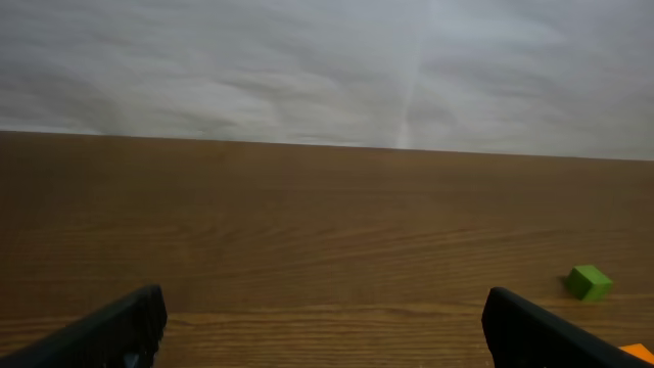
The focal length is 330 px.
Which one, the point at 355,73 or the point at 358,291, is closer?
the point at 358,291

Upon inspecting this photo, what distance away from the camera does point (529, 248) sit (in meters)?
0.428

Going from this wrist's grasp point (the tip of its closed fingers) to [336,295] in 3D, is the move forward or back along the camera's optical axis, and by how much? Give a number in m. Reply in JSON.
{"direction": "forward", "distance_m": 0.232}

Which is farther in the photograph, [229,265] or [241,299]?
[229,265]

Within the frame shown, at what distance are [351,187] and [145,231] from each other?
291 mm

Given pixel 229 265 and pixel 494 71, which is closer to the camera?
pixel 229 265

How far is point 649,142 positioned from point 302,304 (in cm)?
91.0

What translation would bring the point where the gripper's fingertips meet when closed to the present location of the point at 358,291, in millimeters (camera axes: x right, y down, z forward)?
(39, 73, 238)

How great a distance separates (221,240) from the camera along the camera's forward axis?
0.383 meters

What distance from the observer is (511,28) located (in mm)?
583

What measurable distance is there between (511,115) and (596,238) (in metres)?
0.302

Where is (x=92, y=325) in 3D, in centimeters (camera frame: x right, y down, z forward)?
(-5.0, 3.1, 7.3)

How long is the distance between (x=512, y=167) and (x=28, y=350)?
744 mm

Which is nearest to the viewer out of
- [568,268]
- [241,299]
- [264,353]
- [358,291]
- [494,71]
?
[264,353]

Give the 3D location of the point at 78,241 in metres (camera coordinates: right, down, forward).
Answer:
(-0.264, 0.062, 0.358)

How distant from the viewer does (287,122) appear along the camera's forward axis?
62.6cm

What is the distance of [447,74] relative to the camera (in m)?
0.612

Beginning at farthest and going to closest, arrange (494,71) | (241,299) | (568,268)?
(494,71)
(568,268)
(241,299)

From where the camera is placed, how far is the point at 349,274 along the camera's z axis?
0.356 m

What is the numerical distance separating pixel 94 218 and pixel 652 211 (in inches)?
33.23

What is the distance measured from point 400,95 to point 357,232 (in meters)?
0.322

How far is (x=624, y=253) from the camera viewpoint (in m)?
0.440

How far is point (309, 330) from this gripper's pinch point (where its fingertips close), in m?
0.215

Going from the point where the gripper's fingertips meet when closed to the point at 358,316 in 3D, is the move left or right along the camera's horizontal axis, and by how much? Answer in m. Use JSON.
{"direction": "right", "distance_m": 0.036}

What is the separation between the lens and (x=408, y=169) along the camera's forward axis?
604 millimetres

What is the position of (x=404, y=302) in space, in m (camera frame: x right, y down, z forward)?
(0.084, 0.117, 0.330)

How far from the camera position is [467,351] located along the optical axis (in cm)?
28.7
